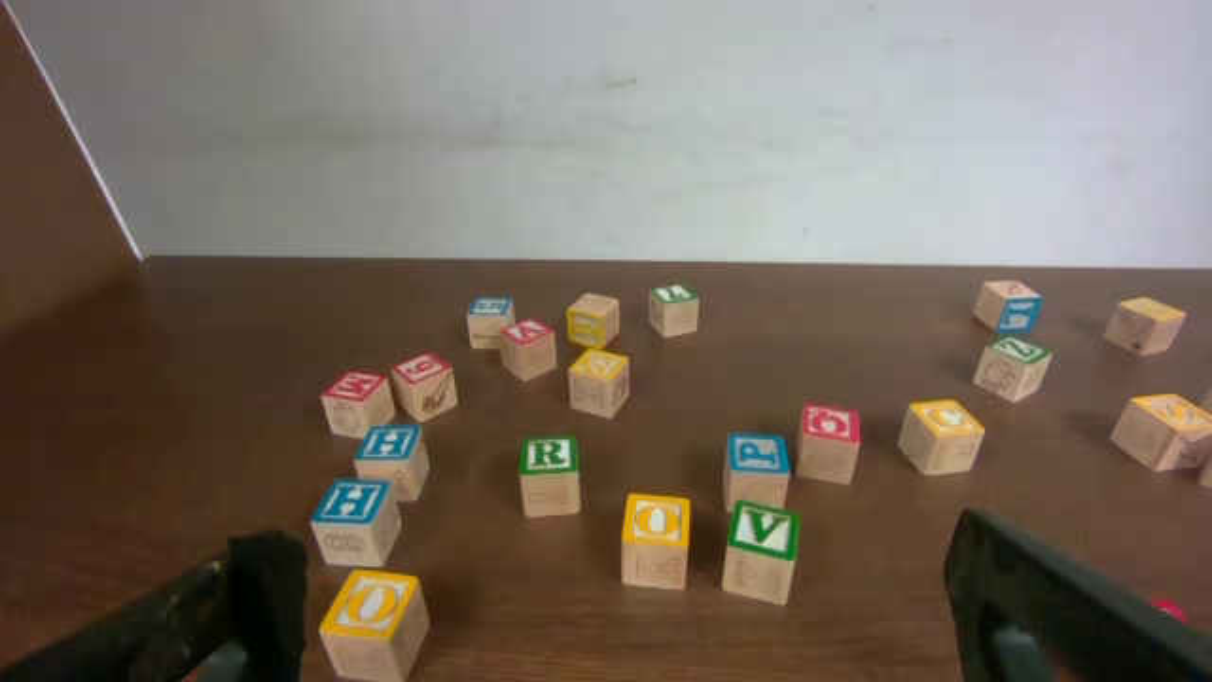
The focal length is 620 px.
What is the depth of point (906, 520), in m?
0.32
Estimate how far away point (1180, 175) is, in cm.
54.4
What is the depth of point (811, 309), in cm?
52.8
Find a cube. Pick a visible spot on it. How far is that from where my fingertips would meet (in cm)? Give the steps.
Where the fingertips would meet: pixel (600, 560), depth ≈ 9.5 cm
Cube: pixel (375, 622), depth ≈ 24.2 cm
Forward = object depth - fingertip depth = 24.2 - 9.5 = 14.7 cm
Right of the fingertips ≈ -9.0 cm
Down from the fingertips ≈ 7.7 cm
Straight-line distance = sqrt(forward^2 + right^2 + down^2) = sqrt(14.7^2 + (-9.0)^2 + 7.7^2) = 18.9 cm
